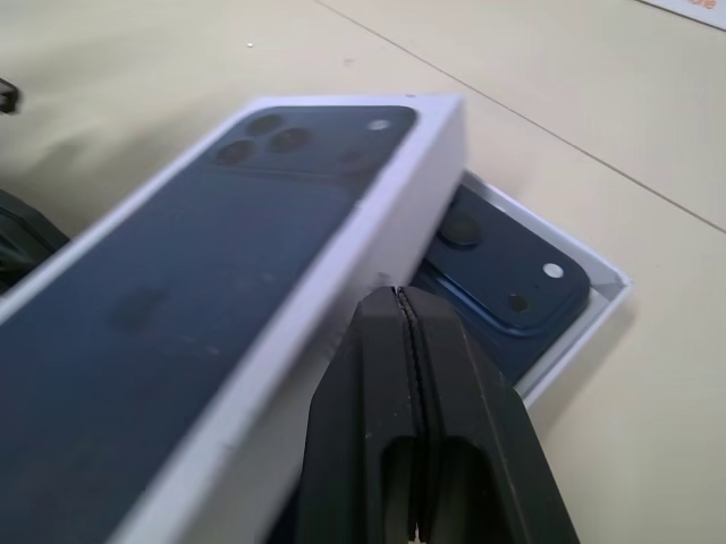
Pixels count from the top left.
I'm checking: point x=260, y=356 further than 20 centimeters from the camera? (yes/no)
no

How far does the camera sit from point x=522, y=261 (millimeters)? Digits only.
158

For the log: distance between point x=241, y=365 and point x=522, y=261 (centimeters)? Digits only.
11.1

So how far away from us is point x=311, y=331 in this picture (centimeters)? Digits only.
8.9

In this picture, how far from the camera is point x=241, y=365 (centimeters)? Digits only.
8.5

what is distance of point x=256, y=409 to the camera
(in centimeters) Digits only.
7.9

